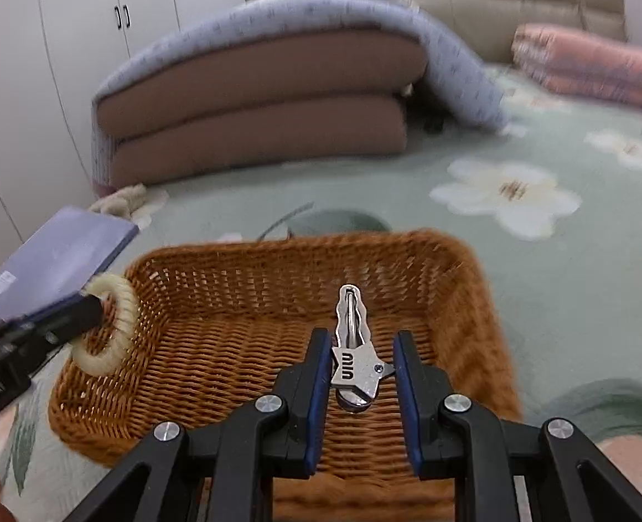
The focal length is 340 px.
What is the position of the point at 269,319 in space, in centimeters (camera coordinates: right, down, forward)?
(-4.3, 4.8, 27.7)

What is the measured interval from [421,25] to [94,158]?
0.724 m

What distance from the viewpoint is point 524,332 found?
0.224m

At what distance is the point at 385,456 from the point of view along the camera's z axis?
0.573ft

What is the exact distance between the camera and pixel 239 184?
53.9 centimetres

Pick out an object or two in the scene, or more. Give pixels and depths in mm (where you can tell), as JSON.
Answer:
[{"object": "silver hair clip", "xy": [353, 333], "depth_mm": 141}, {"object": "bracelet", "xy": [119, 327]}, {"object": "green floral bedspread", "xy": [612, 283], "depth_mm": 231}]

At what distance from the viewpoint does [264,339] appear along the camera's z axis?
258mm

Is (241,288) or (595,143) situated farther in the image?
(595,143)

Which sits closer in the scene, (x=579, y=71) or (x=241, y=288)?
(x=241, y=288)

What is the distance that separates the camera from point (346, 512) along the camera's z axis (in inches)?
4.39

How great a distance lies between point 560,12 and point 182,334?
180.3 centimetres

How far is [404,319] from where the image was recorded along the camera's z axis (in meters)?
0.250

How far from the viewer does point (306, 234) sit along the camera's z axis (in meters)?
0.386

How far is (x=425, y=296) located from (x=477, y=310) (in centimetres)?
6.8

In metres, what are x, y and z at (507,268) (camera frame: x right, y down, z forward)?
(0.172, 0.008, 0.281)

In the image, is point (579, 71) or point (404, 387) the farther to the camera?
point (579, 71)

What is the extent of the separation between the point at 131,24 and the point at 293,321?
181.9 centimetres

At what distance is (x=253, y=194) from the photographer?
498mm
